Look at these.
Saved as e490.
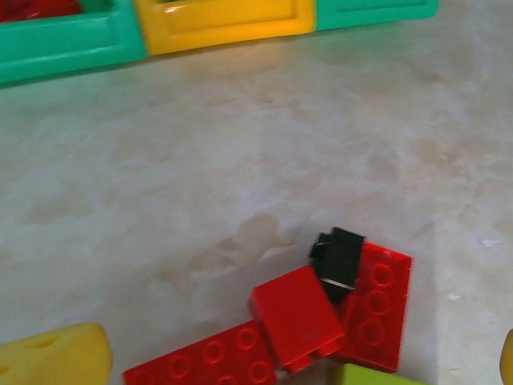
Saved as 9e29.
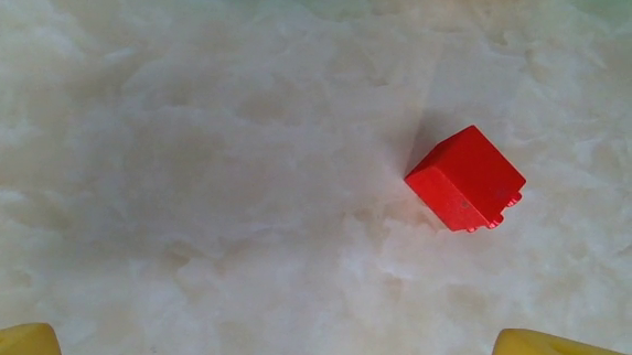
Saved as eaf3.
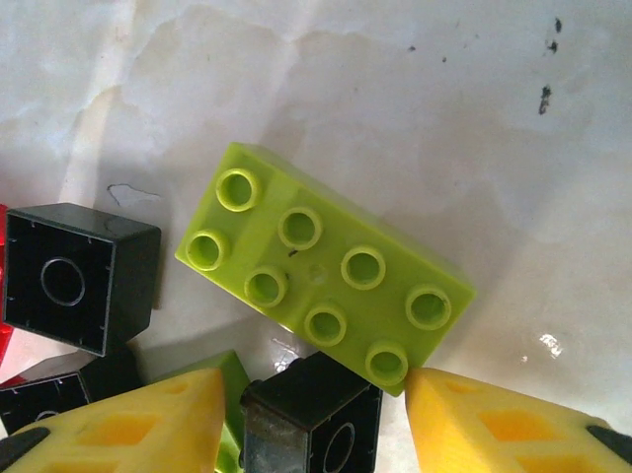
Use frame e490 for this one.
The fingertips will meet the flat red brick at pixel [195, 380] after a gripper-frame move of 4.9 centimetres to the left, 7.5 centimetres down and 5.2 centimetres forward.
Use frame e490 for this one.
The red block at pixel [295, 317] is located 9.6 centimetres from the end effector's fingertips.
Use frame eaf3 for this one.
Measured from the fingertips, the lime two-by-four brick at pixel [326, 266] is 3.0 centimetres away.
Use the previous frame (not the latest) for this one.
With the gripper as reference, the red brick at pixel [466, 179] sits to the right.
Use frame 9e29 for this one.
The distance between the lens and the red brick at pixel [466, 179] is 20.2 centimetres.
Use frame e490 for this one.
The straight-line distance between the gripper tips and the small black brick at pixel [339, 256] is 11.5 centimetres.
